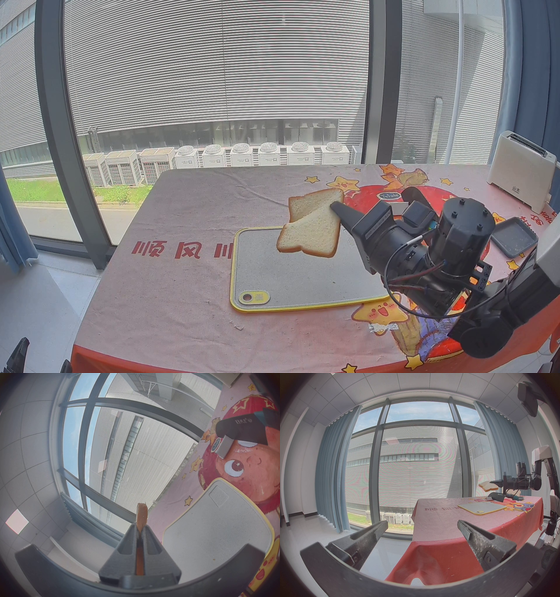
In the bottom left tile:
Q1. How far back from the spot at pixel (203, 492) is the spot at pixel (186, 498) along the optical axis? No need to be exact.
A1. 7 cm

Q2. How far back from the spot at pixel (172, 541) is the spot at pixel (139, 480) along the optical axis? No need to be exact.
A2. 83 cm

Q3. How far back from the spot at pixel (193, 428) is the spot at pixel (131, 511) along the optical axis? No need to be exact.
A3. 90 cm

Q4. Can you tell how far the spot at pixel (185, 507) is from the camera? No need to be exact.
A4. 23 cm

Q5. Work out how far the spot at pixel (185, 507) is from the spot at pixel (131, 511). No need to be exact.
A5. 125 cm

